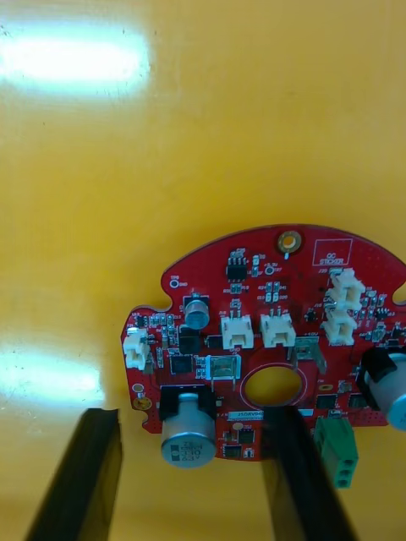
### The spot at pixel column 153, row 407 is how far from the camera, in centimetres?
Close to 10.9 centimetres.

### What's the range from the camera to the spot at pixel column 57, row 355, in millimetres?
Roughly 111 millimetres from the viewpoint.

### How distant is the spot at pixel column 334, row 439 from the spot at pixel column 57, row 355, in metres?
My estimate is 0.095 metres.

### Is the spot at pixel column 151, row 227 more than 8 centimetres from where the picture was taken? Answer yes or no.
yes

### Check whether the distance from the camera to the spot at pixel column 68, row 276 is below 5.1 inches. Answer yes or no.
yes

